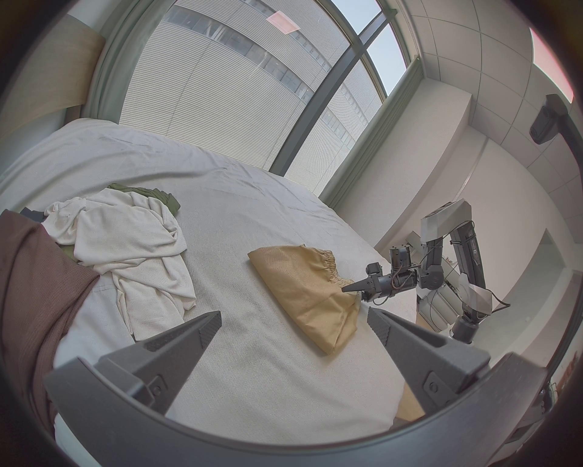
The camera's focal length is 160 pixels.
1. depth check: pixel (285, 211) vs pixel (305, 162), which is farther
Pixel (305, 162) sits farther back.
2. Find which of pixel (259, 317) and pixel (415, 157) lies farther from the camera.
The farther one is pixel (415, 157).
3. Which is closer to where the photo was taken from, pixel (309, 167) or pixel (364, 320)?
Pixel (364, 320) is nearer.
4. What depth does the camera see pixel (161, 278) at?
It's roughly 16 centimeters from the lens.
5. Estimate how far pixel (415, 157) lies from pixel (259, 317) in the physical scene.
Somewhere around 234 centimeters.
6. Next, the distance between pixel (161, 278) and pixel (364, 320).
About 45 centimeters.
